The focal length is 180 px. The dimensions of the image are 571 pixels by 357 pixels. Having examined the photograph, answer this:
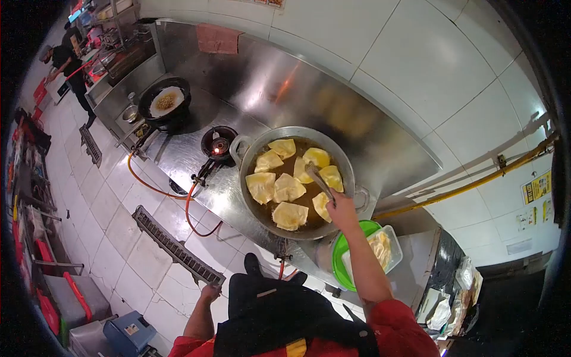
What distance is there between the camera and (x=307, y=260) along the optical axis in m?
0.854

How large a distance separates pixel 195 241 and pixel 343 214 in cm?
133.8

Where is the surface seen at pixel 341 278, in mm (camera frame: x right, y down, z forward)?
(206, 360, 598)

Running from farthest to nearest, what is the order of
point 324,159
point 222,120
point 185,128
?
point 222,120 > point 185,128 > point 324,159

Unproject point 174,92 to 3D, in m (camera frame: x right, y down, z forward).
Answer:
(-0.658, -0.523, 0.831)

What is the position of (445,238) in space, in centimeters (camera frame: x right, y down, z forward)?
(92.7, 32.7, 72.9)

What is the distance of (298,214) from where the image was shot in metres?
0.679

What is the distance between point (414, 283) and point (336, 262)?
1.827 feet

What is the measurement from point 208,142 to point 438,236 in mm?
1358

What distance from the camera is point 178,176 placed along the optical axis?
0.843 meters

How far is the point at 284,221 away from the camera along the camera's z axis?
0.658 metres

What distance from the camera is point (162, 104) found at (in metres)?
0.800

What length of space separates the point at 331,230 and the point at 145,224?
1678mm

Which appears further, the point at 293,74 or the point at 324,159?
the point at 293,74

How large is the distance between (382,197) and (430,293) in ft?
2.205

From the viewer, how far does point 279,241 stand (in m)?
0.828

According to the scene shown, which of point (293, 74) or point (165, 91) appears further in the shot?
point (293, 74)

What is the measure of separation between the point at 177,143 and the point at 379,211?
1.388 metres

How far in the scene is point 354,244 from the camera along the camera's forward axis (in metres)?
0.456

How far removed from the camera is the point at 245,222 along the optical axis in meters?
0.851

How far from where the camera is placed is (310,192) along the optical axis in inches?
28.56

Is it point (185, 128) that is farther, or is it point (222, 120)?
point (222, 120)

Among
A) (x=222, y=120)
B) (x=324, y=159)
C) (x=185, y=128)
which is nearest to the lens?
(x=324, y=159)
